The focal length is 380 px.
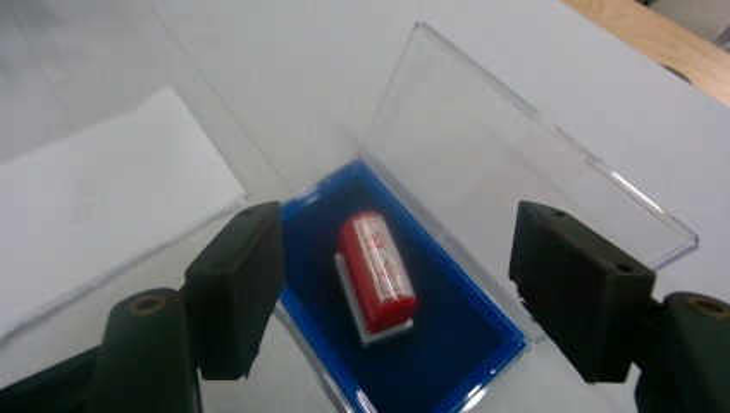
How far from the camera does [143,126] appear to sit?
0.804 ft

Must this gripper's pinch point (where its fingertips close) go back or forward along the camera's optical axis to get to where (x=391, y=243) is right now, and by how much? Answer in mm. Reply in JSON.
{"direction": "forward", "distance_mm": 47}

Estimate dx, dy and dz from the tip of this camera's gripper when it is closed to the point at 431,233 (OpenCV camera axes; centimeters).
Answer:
(2.7, 0.8, 8.8)

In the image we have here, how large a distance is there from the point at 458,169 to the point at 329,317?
126 millimetres

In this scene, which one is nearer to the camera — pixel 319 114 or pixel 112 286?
pixel 112 286

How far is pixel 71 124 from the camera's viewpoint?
0.249 m

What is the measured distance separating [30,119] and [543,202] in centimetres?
34.0

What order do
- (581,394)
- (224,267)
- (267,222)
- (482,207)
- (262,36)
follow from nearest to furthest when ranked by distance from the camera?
(224,267)
(267,222)
(581,394)
(482,207)
(262,36)

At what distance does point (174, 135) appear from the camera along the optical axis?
0.796 feet

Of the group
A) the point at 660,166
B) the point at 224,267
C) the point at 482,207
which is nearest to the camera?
the point at 224,267

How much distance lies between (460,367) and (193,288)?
0.139 m

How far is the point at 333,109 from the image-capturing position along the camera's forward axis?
262mm

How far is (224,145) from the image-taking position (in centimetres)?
24.4

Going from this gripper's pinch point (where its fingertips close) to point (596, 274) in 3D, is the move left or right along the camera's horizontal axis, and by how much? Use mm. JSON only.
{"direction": "right", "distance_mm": 36}

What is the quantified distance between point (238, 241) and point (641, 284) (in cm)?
7.8

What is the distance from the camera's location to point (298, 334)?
0.188 meters

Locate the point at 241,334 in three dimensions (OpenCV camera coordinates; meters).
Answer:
(-0.024, 0.025, 0.073)

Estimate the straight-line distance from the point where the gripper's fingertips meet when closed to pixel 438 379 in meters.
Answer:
0.093

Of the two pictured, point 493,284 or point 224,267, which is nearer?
point 224,267

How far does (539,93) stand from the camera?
0.278 m

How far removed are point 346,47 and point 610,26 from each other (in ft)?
0.828

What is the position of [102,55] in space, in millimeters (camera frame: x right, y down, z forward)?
(-198, -114, 281)

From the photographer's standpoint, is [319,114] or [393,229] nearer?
[393,229]

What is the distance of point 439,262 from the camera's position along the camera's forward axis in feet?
0.632

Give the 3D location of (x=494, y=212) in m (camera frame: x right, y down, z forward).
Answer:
(0.079, 0.004, 0.227)

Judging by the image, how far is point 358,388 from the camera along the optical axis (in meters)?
0.164

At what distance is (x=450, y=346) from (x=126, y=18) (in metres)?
0.345
